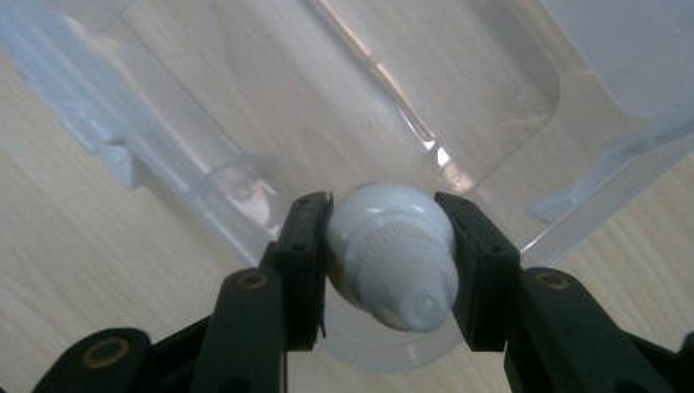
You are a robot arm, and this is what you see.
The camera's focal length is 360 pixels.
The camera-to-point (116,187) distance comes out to 21.6 centimeters.
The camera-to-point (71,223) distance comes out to 21.7 centimeters.
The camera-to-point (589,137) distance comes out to 22.2 centimeters.
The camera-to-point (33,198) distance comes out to 21.4 centimeters.
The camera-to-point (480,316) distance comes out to 7.6 centimeters.
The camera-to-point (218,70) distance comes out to 21.0 centimeters.
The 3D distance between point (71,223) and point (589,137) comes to 32.3 centimeters.
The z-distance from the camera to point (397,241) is 7.4 centimeters.
